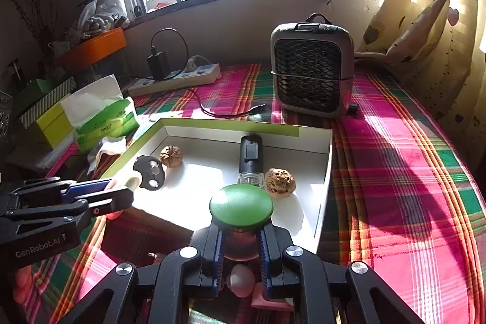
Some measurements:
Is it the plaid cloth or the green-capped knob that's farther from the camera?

The plaid cloth.

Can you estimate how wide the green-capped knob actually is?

Approximately 3.2cm.

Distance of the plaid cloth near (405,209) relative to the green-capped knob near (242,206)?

Approximately 17.5cm.

